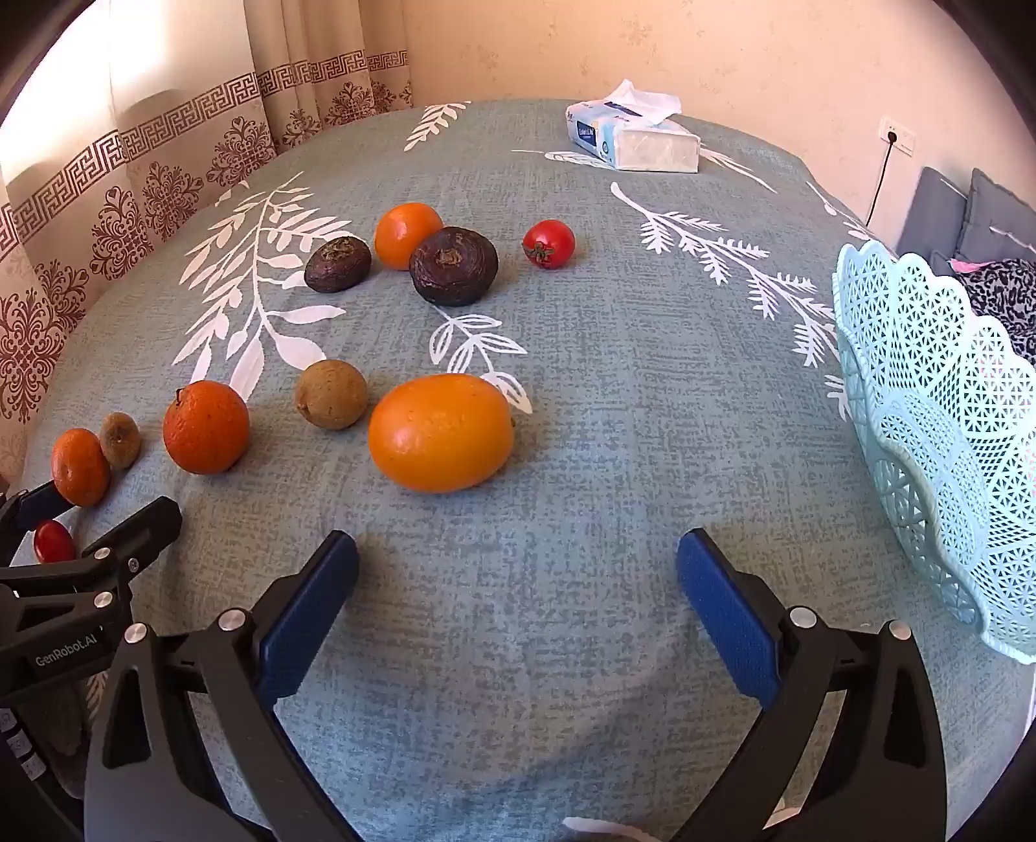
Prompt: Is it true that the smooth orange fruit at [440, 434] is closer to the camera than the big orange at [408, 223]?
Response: Yes.

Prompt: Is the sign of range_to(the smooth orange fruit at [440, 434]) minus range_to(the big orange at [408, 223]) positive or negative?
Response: Negative.

